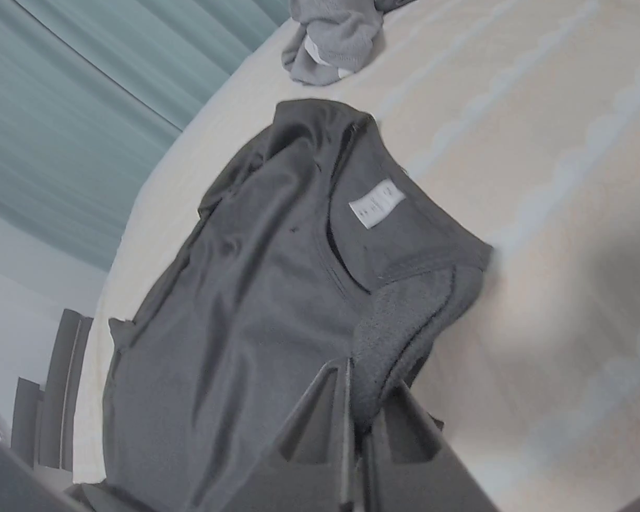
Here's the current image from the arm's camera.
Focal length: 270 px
distance camera to the spot at pixel (x=481, y=434):
88 millimeters.
the spot at pixel (x=296, y=128) depth (from camera):
211 millimeters.
depth of the spot at pixel (x=559, y=96):
101 millimeters.
the spot at pixel (x=193, y=344) depth value:
247 millimeters.
the spot at pixel (x=552, y=70)-the spot at pixel (x=521, y=435) closer to camera:
The spot at pixel (x=521, y=435).
